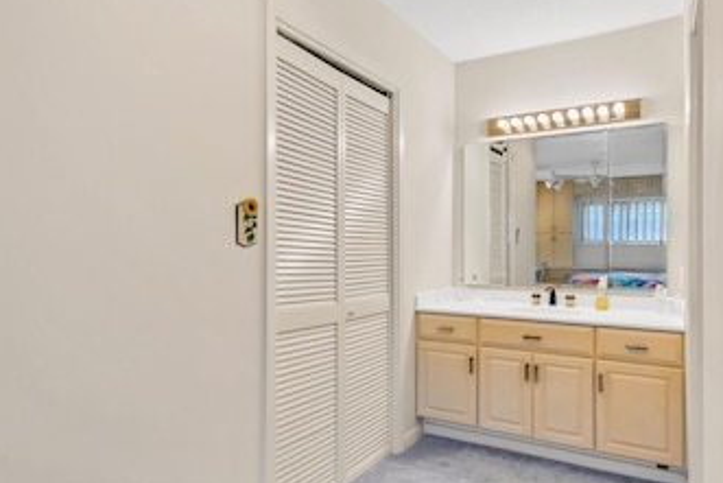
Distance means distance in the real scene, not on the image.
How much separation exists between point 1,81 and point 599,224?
9.42 ft

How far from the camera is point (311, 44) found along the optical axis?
2351mm

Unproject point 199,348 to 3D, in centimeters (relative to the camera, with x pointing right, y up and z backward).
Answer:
(-50, -35, -175)

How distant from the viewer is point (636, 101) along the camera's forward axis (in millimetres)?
2976

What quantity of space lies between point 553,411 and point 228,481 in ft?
5.52

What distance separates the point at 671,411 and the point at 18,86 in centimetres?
265

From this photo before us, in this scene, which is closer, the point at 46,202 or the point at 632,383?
the point at 46,202

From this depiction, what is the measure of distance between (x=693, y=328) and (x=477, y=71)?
217cm

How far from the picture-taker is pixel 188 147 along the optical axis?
1752 mm

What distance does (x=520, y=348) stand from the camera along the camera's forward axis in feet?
9.21

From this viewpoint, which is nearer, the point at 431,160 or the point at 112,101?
the point at 112,101

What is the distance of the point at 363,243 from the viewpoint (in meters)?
2.74

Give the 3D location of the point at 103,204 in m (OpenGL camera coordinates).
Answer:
(-0.66, 0.08, -1.51)

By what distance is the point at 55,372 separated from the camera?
1372 mm

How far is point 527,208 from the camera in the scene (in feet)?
11.1

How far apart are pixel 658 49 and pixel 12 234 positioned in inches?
120

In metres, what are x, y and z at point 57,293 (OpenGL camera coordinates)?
(-0.73, -0.14, -1.39)

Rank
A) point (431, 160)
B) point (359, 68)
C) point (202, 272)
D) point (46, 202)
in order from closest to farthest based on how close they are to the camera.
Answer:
point (46, 202) < point (202, 272) < point (359, 68) < point (431, 160)

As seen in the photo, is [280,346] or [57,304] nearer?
[57,304]

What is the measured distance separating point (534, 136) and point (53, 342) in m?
2.82

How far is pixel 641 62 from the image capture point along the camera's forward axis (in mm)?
2965

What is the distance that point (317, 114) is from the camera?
2432mm

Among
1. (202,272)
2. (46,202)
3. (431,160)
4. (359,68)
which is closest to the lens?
(46,202)
